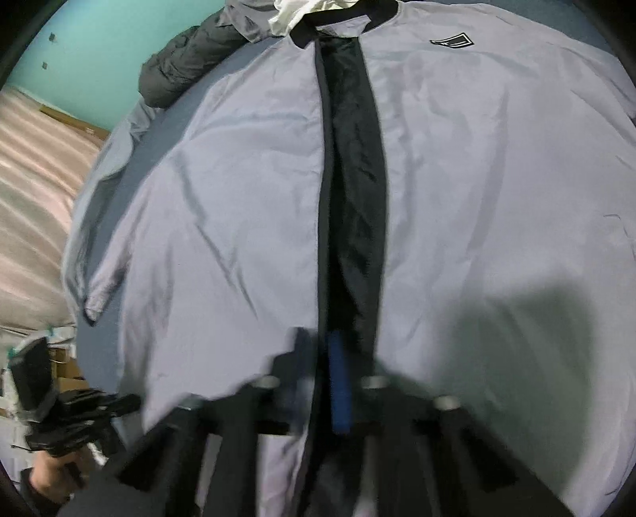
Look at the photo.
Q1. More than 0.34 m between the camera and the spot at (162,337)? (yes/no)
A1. No

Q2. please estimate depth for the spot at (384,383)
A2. Approx. 0.081 m

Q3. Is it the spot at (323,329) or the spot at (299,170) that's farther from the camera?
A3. The spot at (299,170)

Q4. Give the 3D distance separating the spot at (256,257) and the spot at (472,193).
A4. Approx. 0.121 m

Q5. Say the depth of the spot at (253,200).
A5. Approx. 0.157 m

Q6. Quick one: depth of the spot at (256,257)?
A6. Approx. 0.141 m

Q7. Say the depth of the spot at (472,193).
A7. Approx. 0.092 m

